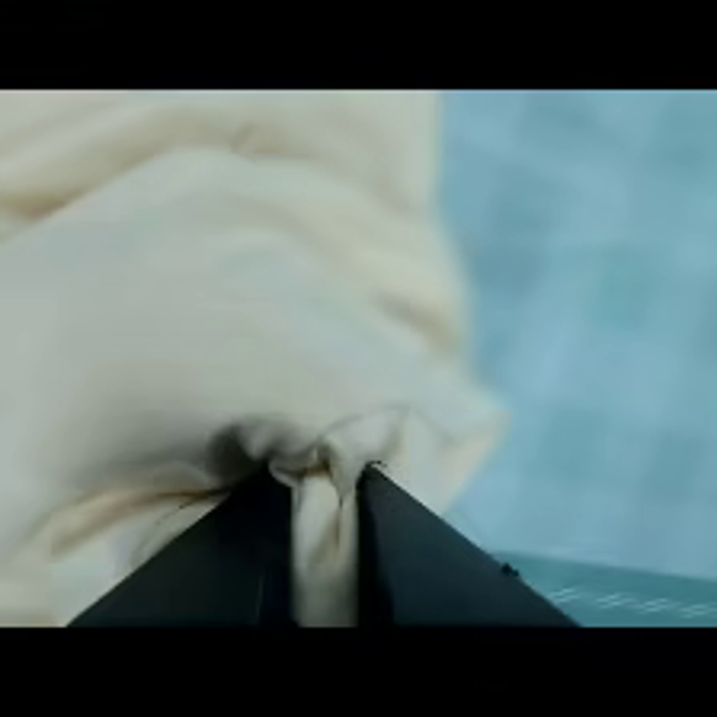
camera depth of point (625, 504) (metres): 0.397
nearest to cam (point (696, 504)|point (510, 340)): point (510, 340)
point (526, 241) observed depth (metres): 0.348
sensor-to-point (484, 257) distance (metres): 0.341
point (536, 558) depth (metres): 0.384
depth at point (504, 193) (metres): 0.339
